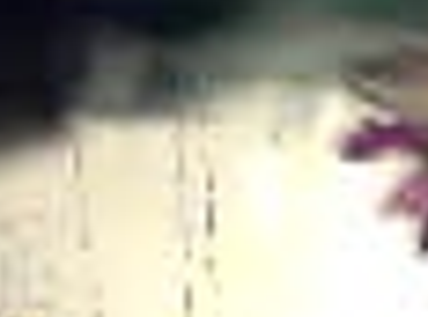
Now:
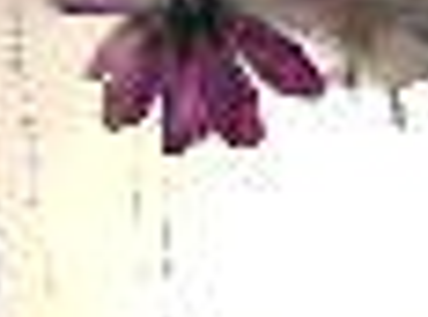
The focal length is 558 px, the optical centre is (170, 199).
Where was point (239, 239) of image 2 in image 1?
[284, 275]
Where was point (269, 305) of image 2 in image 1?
out of view
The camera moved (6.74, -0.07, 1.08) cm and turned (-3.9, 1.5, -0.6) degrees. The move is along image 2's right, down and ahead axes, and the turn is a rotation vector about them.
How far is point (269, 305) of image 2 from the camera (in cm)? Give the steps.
Same point in image 1: out of view, so can't triangulate
Estimated depth: about 129.3 cm
